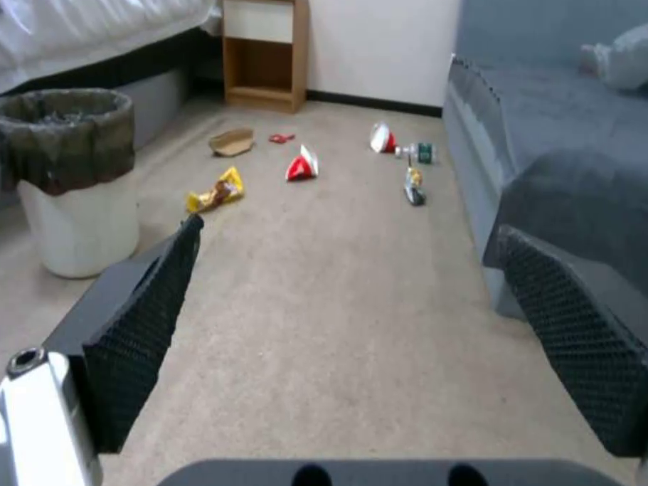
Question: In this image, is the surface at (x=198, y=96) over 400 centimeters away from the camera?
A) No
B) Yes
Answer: A

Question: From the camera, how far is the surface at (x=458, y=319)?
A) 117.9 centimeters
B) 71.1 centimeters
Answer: B

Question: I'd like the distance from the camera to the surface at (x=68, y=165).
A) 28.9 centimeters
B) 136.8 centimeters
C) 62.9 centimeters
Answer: C

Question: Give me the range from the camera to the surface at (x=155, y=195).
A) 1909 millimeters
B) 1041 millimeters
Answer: B

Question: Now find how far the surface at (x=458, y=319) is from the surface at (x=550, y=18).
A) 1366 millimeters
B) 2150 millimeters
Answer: A

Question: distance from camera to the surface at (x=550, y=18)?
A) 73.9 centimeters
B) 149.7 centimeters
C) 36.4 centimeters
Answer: B

